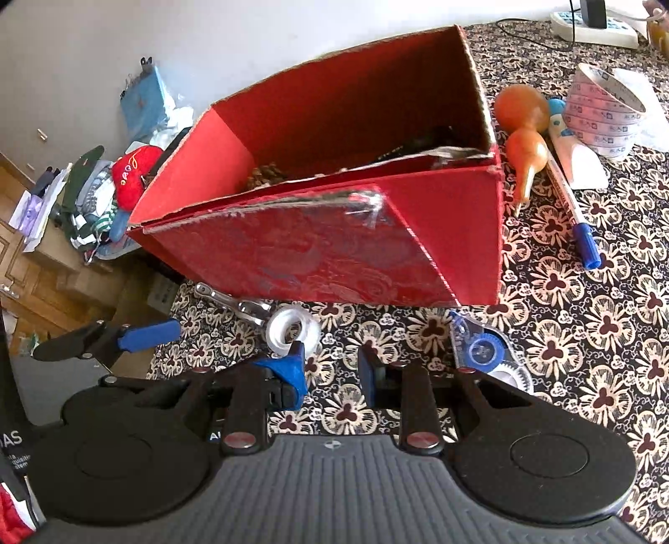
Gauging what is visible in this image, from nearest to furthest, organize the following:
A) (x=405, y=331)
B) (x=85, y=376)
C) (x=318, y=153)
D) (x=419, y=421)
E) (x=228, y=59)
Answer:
(x=419, y=421)
(x=85, y=376)
(x=405, y=331)
(x=318, y=153)
(x=228, y=59)

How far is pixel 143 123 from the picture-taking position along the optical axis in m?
0.727

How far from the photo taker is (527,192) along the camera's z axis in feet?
0.699

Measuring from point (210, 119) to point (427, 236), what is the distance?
0.300 metres

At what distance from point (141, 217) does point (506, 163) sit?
13.74 inches

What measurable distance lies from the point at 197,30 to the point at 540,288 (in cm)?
86.6

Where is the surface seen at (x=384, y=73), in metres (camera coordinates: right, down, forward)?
(0.046, -0.182, 0.241)

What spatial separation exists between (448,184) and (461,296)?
0.101 m

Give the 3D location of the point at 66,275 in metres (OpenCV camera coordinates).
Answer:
(-1.097, 0.014, 0.930)

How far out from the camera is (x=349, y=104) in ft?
0.922

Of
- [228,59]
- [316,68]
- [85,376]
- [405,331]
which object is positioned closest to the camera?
[85,376]

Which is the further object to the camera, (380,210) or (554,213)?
(554,213)

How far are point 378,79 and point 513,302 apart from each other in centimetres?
22.5

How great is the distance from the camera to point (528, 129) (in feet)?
0.684

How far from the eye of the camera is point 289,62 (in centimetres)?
62.0

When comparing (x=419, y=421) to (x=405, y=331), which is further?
(x=405, y=331)

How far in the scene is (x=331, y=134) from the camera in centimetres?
31.9

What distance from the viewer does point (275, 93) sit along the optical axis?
0.936ft

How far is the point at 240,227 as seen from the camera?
0.577 feet

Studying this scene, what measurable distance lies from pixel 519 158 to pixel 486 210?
14.6 cm

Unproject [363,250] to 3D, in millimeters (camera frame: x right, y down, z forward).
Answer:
(16, -12, 170)

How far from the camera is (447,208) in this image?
0.419ft

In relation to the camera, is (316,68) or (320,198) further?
(316,68)
